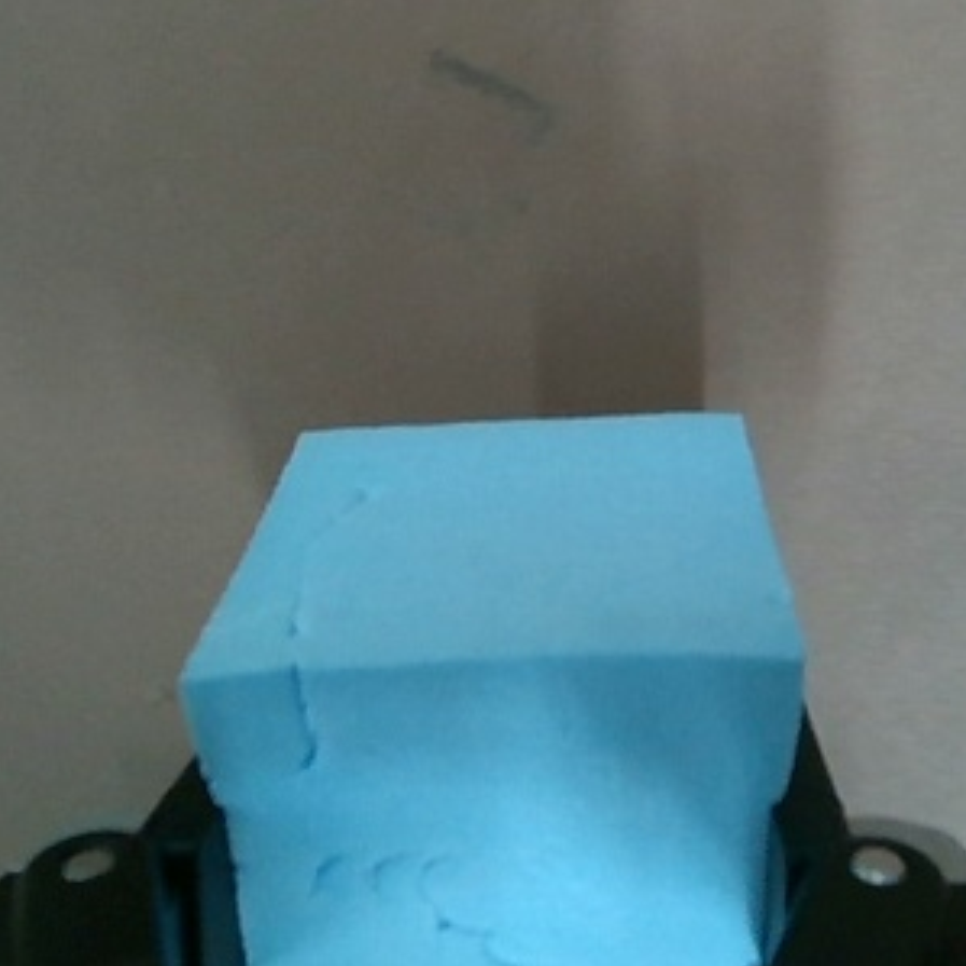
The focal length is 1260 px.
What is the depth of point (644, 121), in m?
0.183
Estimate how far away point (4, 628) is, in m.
0.214
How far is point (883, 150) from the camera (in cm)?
18.1
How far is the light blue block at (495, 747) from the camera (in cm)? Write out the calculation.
True size ≈ 5.7 cm
Endpoints: (198, 747), (793, 747)
Size in the image = 793 - 198 = 595 px
Depth = focal length · true size / size in the image = 1260 · 5.7 / 595 = 12.1 cm
